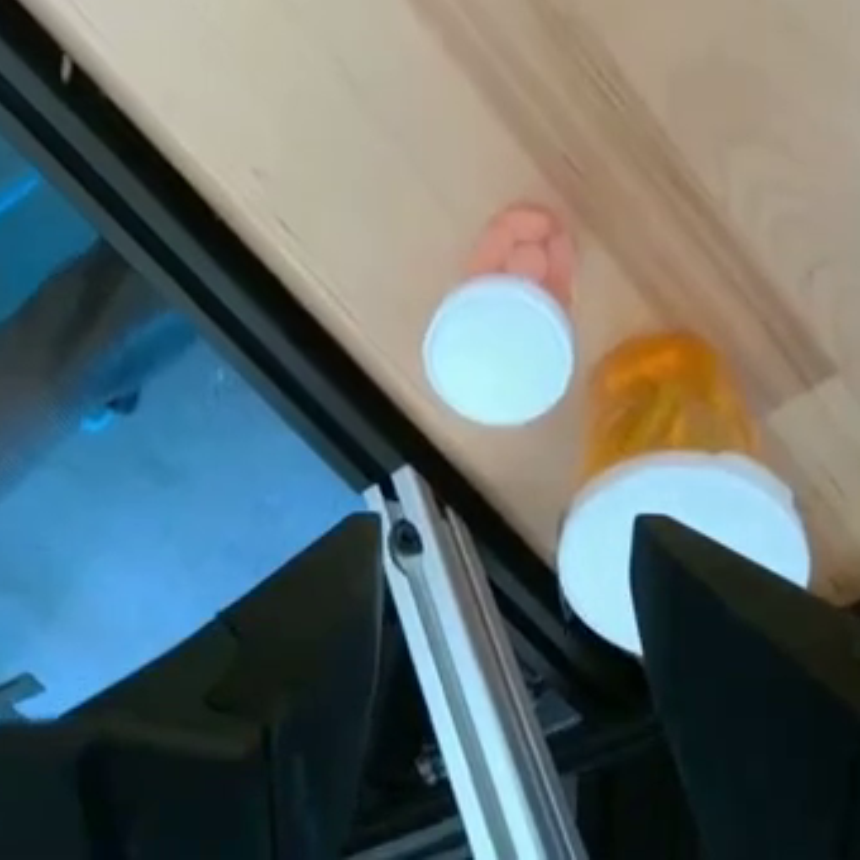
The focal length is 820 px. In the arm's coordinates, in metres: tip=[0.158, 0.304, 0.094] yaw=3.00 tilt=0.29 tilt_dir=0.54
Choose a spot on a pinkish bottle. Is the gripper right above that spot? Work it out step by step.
Pinkish bottle: pixel (502, 342)
Going straight down, the gripper lands at: (555, 389)
Gap right in the image ≈ -0.009 m
Gap up in the image ≈ 0.008 m
Image right, in the arm's axes = (cos(yaw), sin(yaw)) = (cos(3.00), sin(3.00)) = (-0.990, 0.141)
Image up, in the arm's axes = (-sin(yaw), cos(yaw)) = (-0.141, -0.990)
Move = gap right · image right + gap up · image up = -0.009 · (-0.990, 0.141) + 0.008 · (-0.141, -0.990) = (0.008, -0.009) m
Goal = tip + move = (0.158, 0.304) + (0.008, -0.009) = (0.166, 0.295) m
Distance to move = √(0.008² + (-0.009)²) = 0.012 m
Lined up (within 0.02 m)? 0.012 < 0.02, so yes
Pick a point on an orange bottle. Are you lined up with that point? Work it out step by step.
Orange bottle: pixel (658, 443)
Going straight down, the gripper lands at: (555, 389)
Gap right in the image ≈ 0.019 m
Gap up in the image ≈ -0.012 m
Image right, in the arm's axes = (cos(yaw), sin(yaw)) = (cos(3.00), sin(3.00)) = (-0.990, 0.141)
Image up, in the arm's axes = (-sin(yaw), cos(yaw)) = (-0.141, -0.990)
Move = gap right · image right + gap up · image up = 0.019 · (-0.990, 0.141) + (-0.012) · (-0.141, -0.990) = (-0.017, 0.015) m
Goal = tip + move = (0.158, 0.304) + (-0.017, 0.015) = (0.141, 0.319) m
Distance to move = √((-0.017)² + 0.015²) = 0.023 m
Lined up (within 0.02 m)? 0.023 ≥ 0.02, so no
